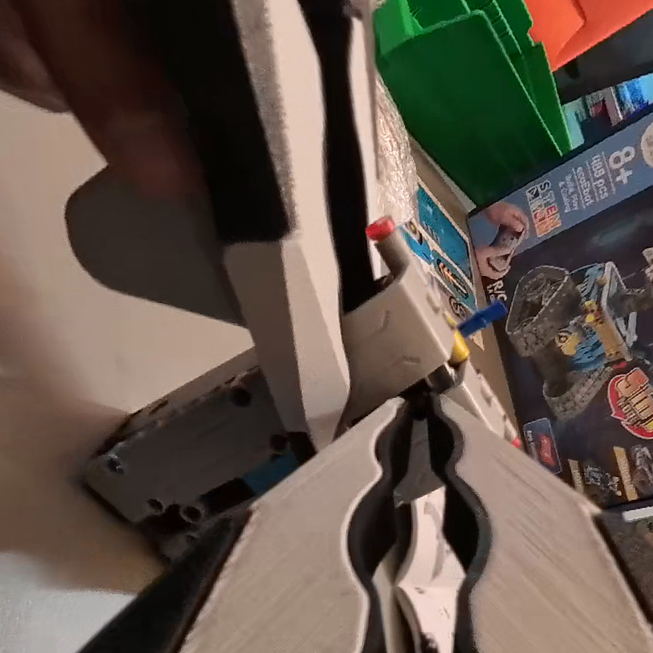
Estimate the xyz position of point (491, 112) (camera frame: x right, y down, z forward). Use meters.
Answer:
(0.145, -0.175, 0.532)

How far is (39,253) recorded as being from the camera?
214 millimetres

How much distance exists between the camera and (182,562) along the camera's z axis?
0.085 meters

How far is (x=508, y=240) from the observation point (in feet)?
1.873

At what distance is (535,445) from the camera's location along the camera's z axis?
1.667ft

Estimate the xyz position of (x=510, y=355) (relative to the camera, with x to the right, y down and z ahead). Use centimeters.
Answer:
(17.9, 2.9, 54.5)

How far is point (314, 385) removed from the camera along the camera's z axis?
14.0 centimetres

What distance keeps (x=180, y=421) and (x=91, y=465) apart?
0.118ft

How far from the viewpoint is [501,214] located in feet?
1.910

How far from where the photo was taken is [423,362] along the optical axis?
15.0 centimetres

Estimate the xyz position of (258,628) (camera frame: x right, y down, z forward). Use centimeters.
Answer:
(-0.9, 3.9, 7.1)

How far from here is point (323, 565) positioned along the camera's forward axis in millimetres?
81

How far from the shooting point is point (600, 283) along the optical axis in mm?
498
